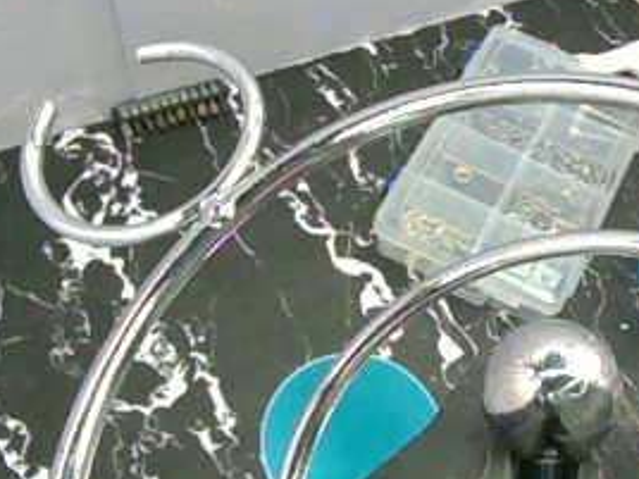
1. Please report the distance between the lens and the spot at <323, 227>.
around 0.719 m
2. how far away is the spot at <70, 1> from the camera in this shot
around 0.669 m
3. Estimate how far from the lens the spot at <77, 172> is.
around 0.740 m
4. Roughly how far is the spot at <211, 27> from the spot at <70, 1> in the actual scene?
around 0.096 m
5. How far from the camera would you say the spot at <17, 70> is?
around 0.701 m
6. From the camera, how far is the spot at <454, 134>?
around 0.709 m
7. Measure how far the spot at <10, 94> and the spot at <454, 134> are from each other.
around 0.283 m
